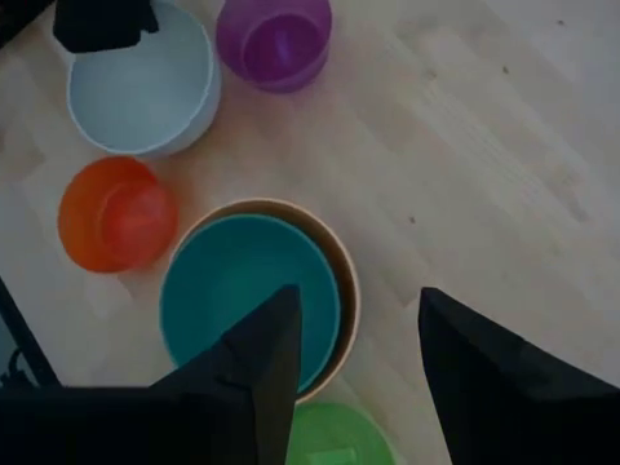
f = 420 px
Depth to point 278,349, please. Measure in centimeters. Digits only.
7.4
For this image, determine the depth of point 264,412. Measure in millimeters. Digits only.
66
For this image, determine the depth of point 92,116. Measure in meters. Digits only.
0.417
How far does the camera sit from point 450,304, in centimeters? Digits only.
9.2
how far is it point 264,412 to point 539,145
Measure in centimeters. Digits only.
41.2
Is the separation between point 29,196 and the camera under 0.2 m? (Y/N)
N
